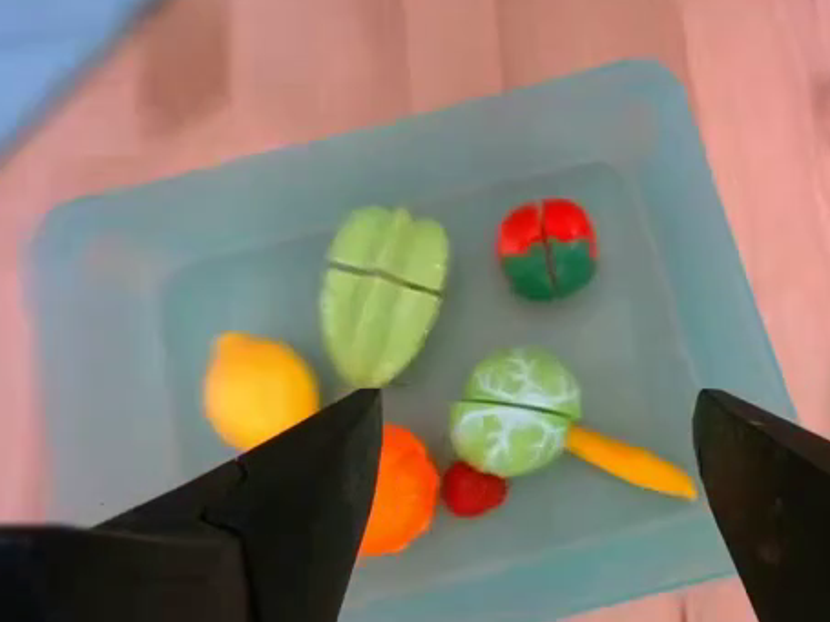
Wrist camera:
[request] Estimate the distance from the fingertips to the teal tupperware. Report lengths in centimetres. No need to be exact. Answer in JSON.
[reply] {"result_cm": 24}
